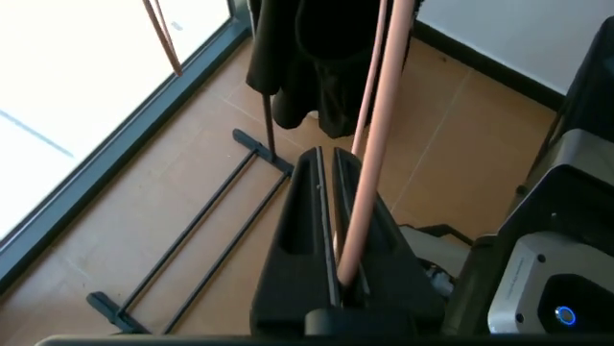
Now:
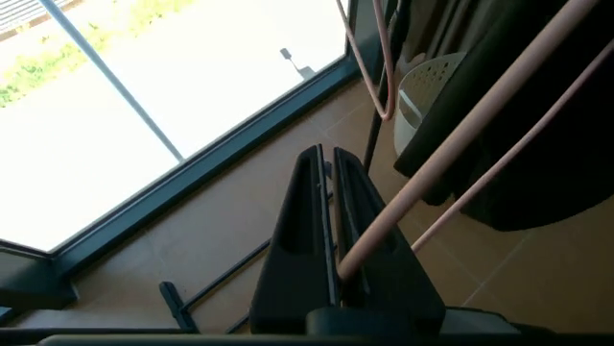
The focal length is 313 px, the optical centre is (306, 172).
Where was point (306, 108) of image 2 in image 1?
[202, 78]
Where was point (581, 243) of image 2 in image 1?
[465, 152]
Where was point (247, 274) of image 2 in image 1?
[182, 257]
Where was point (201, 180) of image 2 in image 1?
[105, 177]
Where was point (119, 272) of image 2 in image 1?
[34, 299]
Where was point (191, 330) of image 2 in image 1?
[134, 330]
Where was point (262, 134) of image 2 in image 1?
[161, 114]
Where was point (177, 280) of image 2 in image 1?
[107, 286]
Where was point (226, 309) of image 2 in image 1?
[168, 298]
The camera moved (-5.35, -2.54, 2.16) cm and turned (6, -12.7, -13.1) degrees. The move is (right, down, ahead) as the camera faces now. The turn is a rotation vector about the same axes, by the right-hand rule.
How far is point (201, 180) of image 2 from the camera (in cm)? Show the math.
Same point in image 1: (105, 177)
Lens distortion: small
Corrected for the turn = (105, 177) rotated by (-6, 12.7, 13.1) degrees = (192, 174)
Disparity in x = 192 − 201 = -9 px, too small to triangulate
Depth by eye ≈ 130.6 cm
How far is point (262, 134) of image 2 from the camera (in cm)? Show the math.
Same point in image 1: (161, 114)
Lens distortion: small
Corrected for the turn = (161, 114) rotated by (-6, 12.7, 13.1) degrees = (251, 129)
Disparity in x = 251 − 262 = -11 px
Pixels from centre = 251 − 306 = -55 px
Depth = (focal length × move right − pixels from centre × move ahead) / disparity = (313 × (-5.35) − (-55) × 2.16) / (-11) = (-1674.55 − (-118.8)) / (-11) = -1555.75 / (-11) = 141.4 cm
